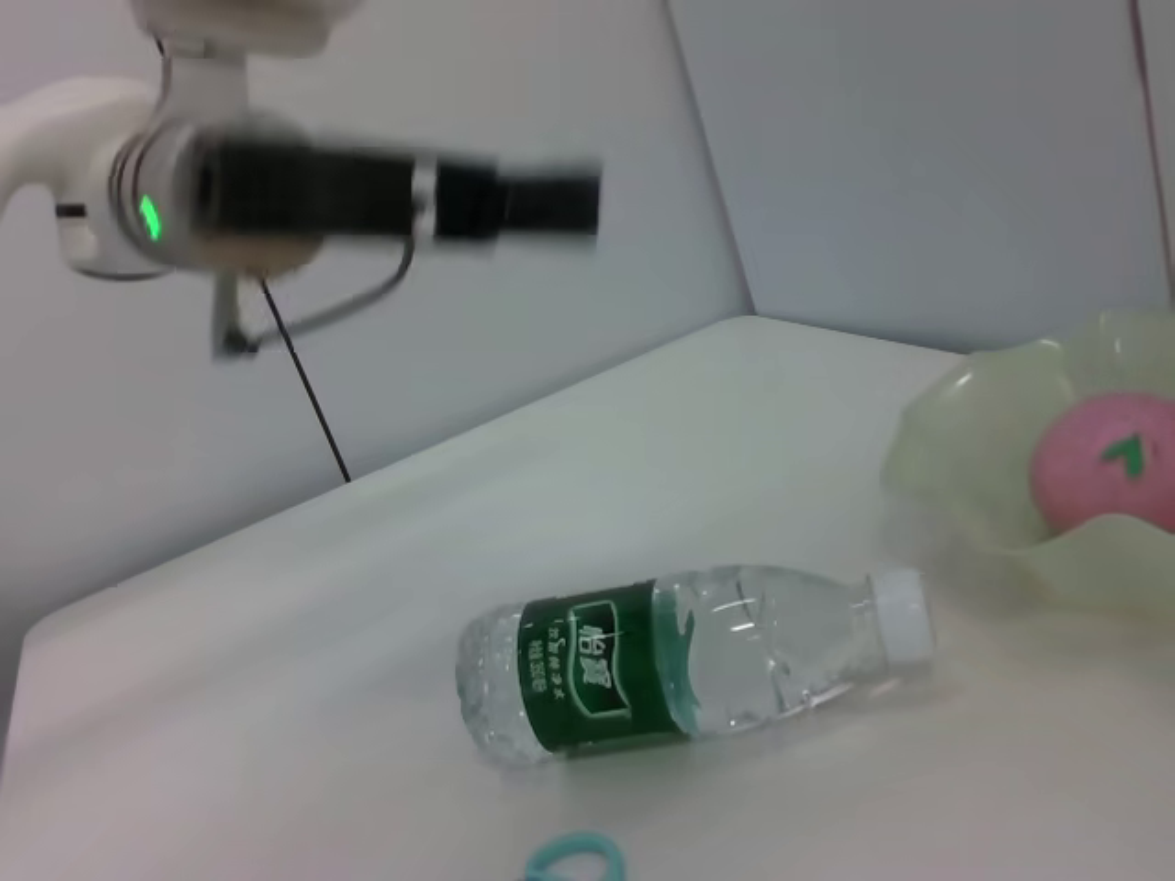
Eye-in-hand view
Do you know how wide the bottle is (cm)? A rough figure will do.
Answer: 6 centimetres
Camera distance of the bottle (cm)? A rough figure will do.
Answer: 40 centimetres
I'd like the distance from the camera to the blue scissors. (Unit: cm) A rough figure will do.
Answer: 39 centimetres
